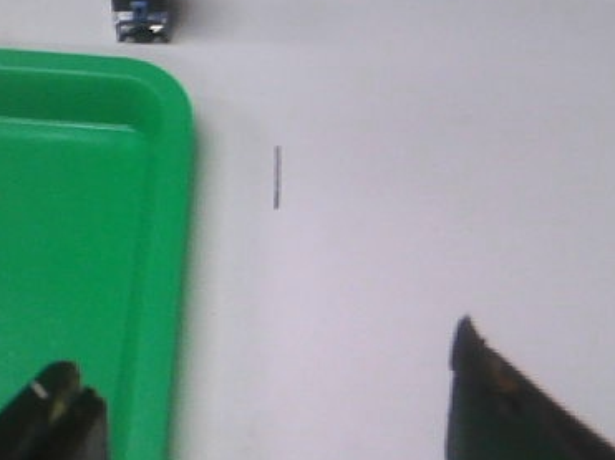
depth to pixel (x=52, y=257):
14.6 inches
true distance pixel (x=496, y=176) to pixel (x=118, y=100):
7.7 inches
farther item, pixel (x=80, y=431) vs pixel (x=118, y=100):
pixel (x=118, y=100)
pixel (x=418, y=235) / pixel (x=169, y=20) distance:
7.4 inches
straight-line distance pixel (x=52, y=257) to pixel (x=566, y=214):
9.9 inches
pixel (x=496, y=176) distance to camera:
16.7 inches
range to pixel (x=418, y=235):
15.8 inches
